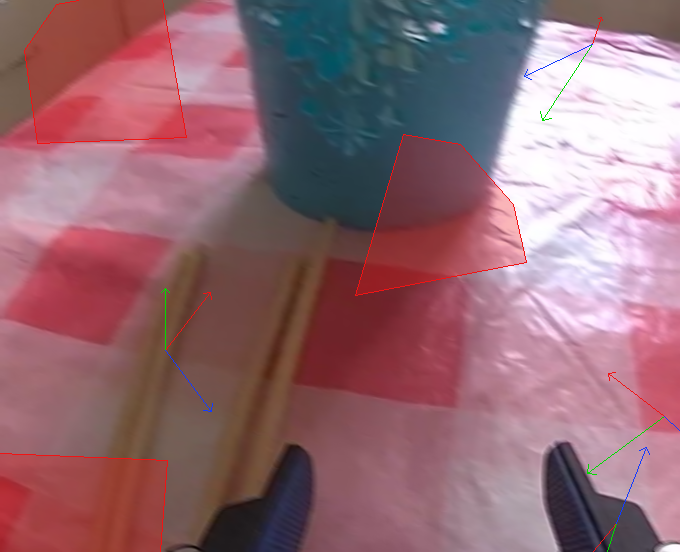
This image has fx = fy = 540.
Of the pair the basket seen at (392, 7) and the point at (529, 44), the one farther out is the point at (529, 44).
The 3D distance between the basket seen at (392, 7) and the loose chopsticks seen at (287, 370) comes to 0.110m.
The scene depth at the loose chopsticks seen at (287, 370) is 0.158m.
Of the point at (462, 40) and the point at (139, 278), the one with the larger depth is the point at (139, 278).
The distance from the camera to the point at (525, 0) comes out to 0.147m.
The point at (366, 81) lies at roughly 0.159m from the camera.
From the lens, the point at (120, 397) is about 0.152m away.
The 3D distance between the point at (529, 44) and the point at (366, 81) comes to 0.062m.
